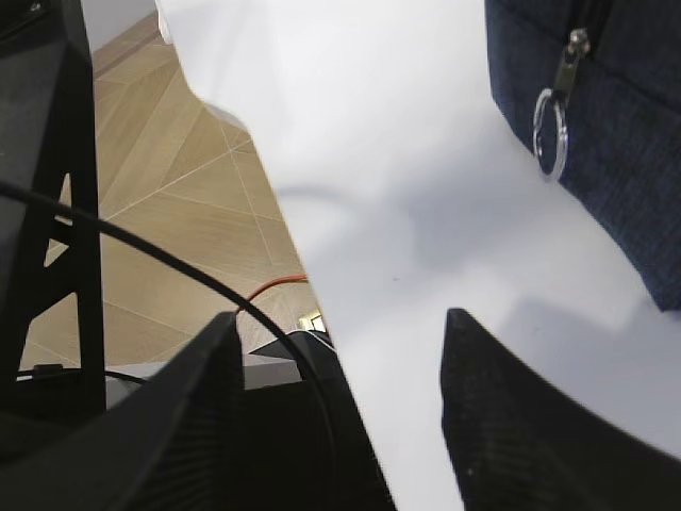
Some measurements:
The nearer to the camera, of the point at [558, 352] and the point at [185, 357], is the point at [185, 357].
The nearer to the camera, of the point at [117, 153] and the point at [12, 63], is the point at [12, 63].
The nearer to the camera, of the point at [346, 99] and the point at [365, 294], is the point at [365, 294].
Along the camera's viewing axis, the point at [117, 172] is 53 inches out.
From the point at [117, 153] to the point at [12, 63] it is 43 inches.
